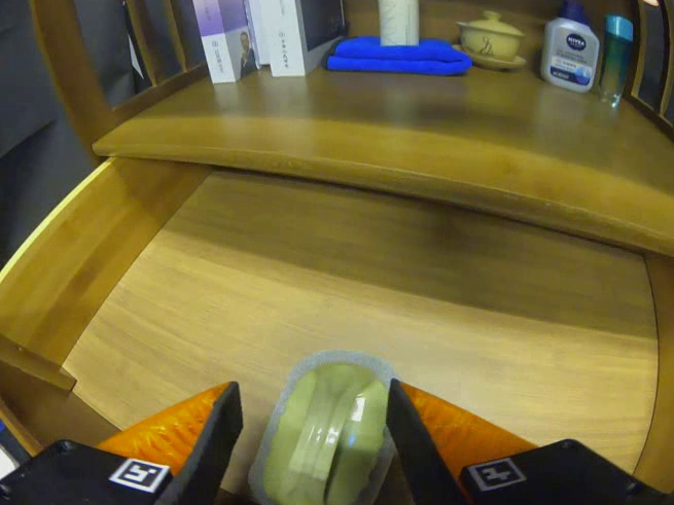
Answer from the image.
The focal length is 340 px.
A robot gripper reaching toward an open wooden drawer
Which object lies further away from the lens, pixel (428, 132) or the drawer at (375, 304)?
=> The drawer at (375, 304)
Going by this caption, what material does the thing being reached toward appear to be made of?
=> Wood
I want to know how far pixel (415, 380) is from the camera. Report lengths in millimeters. A rough figure will do.
=> ~186 mm
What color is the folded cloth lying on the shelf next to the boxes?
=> Blue
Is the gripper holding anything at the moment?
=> It doesn't clearly have a grip on anything, though a rounded greenish object with a shiny strip sits between its orange fingers.
